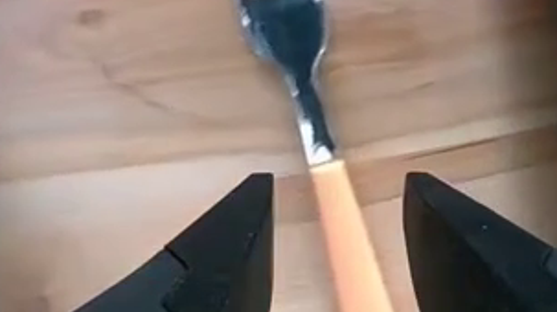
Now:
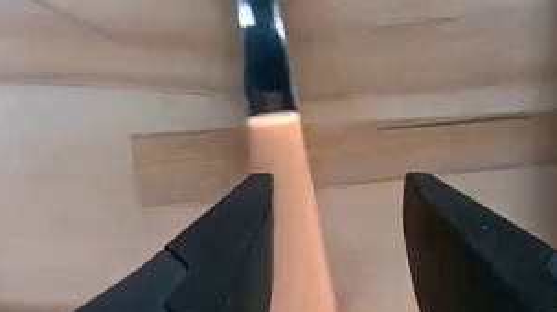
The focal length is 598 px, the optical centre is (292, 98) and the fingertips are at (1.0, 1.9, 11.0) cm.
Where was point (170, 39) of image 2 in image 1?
[253, 121]
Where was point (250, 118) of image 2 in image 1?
[310, 166]
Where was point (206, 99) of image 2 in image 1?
[279, 157]
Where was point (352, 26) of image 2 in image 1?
[370, 96]
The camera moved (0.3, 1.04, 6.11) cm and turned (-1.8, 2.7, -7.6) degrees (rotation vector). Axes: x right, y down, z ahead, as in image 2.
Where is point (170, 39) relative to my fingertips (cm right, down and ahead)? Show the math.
In image 1: (253, 121)
Lens distortion: small
Without the rotation = (253, 121) rotated by (1.8, -2.7, 7.6) degrees = (223, 95)
Shift in y = 95 - 39 = 56 px
Pixels from centre = 95 - 98 = -3 px
Depth = (focal length * move down - pixels from centre * move ahead) / shift = (598 * 1.04 - (-3) * 6.11) / 56 = (621.92 - (-18.33)) / 56 = 640.25 / 56 = 11.4 cm
Right of the camera = (x - centre x) * depth / focal length = (170 - 292) * 11.4 / 598 = -2.3 cm
Down from the camera = (y - centre y) * depth / focal length = (39 - 98) * 11.4 / 598 = -1.1 cm
From the fingertips = (right, down, depth) - fingertips = (-2.3, -1.1, 11.4) - (1.0, 1.9, 11.0) = (-3.3, -3.0, 0.4) cm
If I closed now, would that point be between the fingertips? no
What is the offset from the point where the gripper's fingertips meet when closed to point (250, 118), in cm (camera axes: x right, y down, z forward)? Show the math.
In image 1: (310, 166)
Lens distortion: small
Without the rotation = (310, 166) rotated by (1.8, -2.7, 7.6) degrees = (274, 147)
Shift in y = 147 - 118 = 29 px
Pixels from centre = 147 - 98 = 49 px
Depth = (focal length * move down - pixels from centre * move ahead) / shift = (598 * 1.04 - 49 * 6.11) / 29 = (621.92 - 299.39) / 29 = 322.53 / 29 = 11.1 cm
Right of the camera = (x - centre x) * depth / focal length = (250 - 292) * 11.1 / 598 = -0.8 cm
Down from the camera = (y - centre y) * depth / focal length = (118 - 98) * 11.1 / 598 = 0.4 cm
From the fingertips = (right, down, depth) - fingertips = (-0.8, 0.4, 11.1) - (1.0, 1.9, 11.0) = (-1.8, -1.5, 0.1) cm
If I closed now, would that point be between the fingertips? maybe
